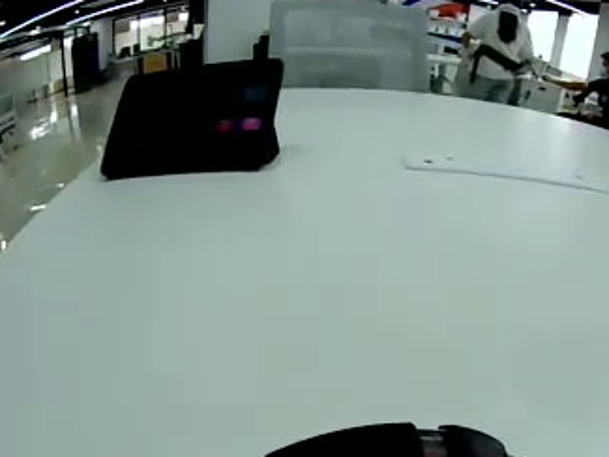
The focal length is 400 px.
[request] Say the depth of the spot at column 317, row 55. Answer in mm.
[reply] 1105 mm
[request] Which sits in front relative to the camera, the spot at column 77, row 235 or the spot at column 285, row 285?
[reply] the spot at column 285, row 285
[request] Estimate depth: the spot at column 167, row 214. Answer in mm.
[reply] 378 mm
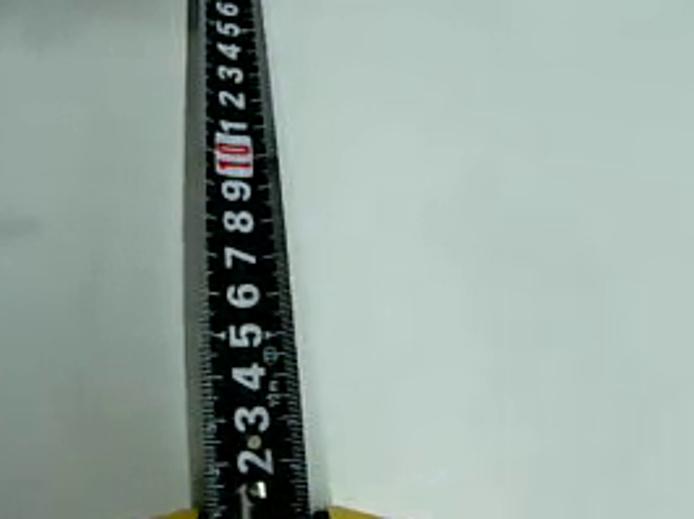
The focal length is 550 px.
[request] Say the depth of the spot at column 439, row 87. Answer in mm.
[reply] 178 mm
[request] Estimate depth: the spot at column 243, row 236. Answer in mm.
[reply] 138 mm
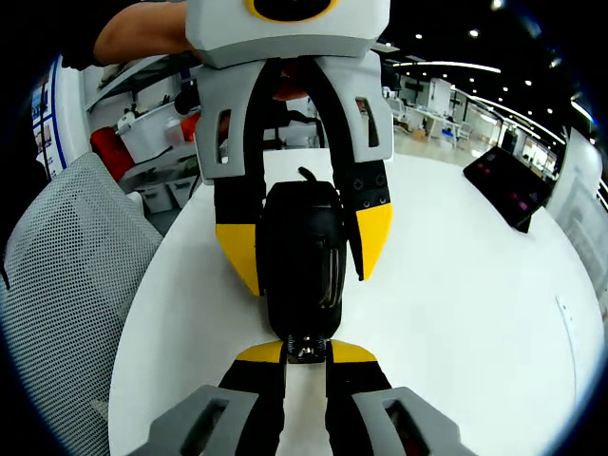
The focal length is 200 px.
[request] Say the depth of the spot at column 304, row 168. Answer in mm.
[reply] 343 mm
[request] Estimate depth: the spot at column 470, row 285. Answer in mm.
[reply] 152 mm
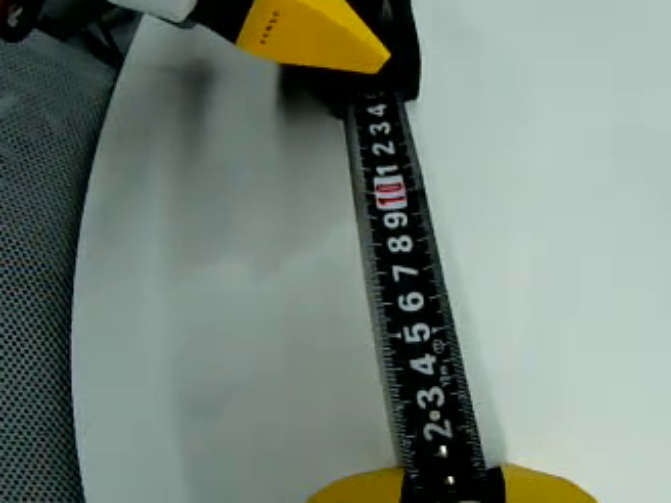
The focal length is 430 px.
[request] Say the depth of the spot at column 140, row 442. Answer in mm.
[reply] 163 mm
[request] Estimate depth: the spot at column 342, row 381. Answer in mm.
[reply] 144 mm
